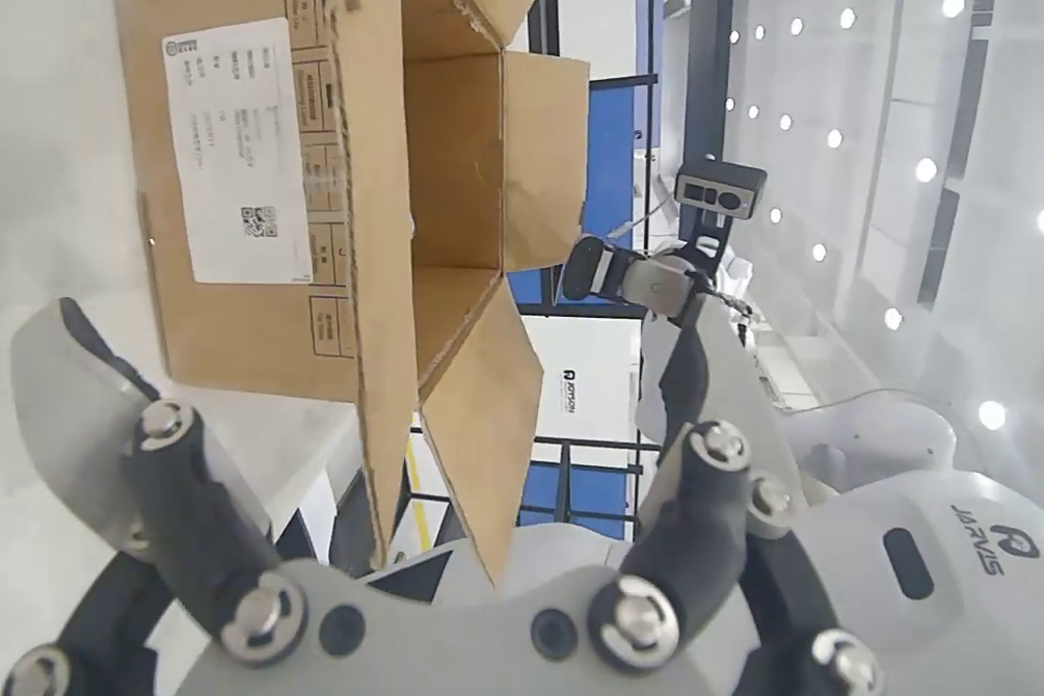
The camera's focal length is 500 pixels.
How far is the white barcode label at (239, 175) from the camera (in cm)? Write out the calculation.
Actual span ≈ 12.8 cm
Edges: (223, 26), (252, 283)
Span in the image = √((252 − 223)² + (283 − 26)²) = 259 px
Distance from the camera = focal length × actual span / span in the image = 500 × 12.8 / 259 = 24.7 cm
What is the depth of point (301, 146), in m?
0.242
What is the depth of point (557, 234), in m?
0.516
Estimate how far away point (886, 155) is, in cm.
470.4
